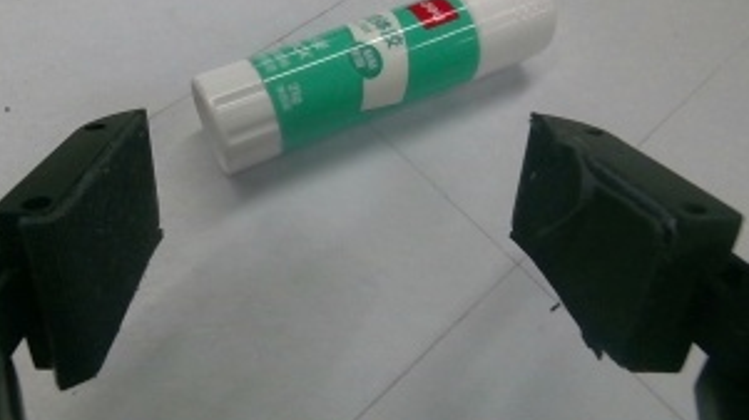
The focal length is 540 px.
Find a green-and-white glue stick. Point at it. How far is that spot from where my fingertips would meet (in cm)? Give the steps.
Where the fingertips would meet: at (325, 175), depth ≈ 10.8 cm
Green-and-white glue stick: at (314, 85), depth ≈ 12.9 cm
Ahead = object depth − fingertip depth = 12.9 − 10.8 = 2.1 cm
Right of the fingertips ≈ -0.2 cm
Down from the fingertips ≈ -2.2 cm
Distance = √(ahead² + right² + down²) = √(2.1² + (-0.2)² + (-2.2)²) = 3.0 cm
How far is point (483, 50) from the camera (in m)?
0.140
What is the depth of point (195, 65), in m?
0.157
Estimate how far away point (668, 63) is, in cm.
16.3
